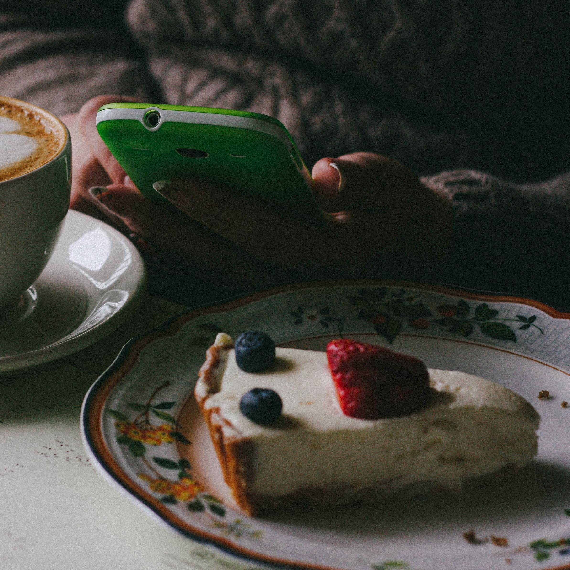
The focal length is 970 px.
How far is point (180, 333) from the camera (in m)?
0.363
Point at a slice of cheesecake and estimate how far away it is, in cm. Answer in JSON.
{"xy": [351, 444], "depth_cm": 30.7}
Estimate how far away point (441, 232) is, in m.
0.469
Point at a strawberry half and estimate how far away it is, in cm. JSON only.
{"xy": [376, 380], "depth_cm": 30.8}
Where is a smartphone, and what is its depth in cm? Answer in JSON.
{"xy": [209, 152], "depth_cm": 36.8}
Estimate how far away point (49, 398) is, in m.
0.362
